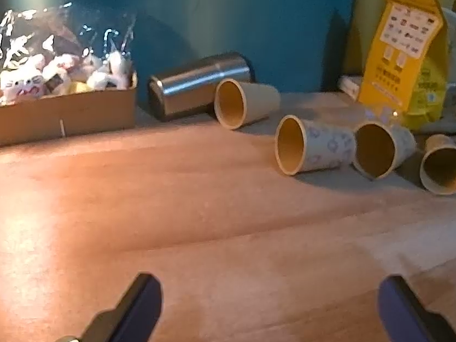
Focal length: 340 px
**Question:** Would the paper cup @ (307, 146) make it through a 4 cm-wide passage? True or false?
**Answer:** false

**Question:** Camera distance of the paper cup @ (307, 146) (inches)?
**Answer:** Looks like 14.7 in.

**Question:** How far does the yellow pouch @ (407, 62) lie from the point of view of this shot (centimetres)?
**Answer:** Approximately 50.4 cm.

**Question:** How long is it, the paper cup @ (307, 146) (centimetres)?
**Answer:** It's about 10.2 cm long.

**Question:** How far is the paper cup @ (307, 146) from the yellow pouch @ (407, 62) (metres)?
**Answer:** 0.286 m

